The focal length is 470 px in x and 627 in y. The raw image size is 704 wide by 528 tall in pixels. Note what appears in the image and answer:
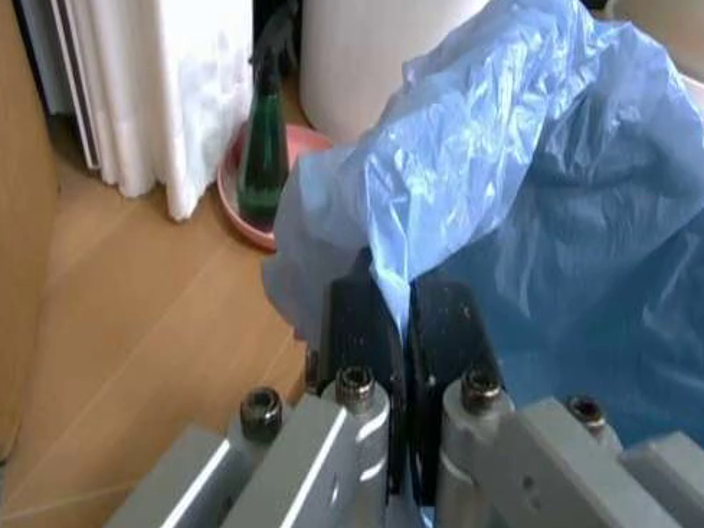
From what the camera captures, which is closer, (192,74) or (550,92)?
(550,92)

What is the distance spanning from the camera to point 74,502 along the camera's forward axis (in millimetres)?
448

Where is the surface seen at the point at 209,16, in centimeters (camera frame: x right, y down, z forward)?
(-18.1, -23.5, 58.4)

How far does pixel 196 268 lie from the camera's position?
617 mm

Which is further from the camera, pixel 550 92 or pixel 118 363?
pixel 118 363

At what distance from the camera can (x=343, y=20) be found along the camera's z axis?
2.279 ft

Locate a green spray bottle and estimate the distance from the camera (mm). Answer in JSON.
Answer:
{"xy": [264, 156], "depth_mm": 612}

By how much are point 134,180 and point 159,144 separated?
7.0cm

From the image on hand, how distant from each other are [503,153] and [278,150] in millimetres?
509

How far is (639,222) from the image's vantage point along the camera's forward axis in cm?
18.2

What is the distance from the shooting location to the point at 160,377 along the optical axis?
1.733ft

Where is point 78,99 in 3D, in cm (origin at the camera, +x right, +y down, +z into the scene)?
(-35.1, -15.8, 58.9)

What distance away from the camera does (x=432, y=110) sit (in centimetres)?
12.4

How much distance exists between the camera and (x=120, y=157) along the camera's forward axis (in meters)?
0.62

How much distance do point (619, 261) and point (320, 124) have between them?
66.6 cm

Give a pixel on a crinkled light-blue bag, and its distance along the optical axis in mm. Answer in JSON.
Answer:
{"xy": [572, 209], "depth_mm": 186}

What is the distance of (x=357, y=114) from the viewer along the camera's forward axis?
0.76m

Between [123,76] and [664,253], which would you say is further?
[123,76]

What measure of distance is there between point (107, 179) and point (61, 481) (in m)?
0.32
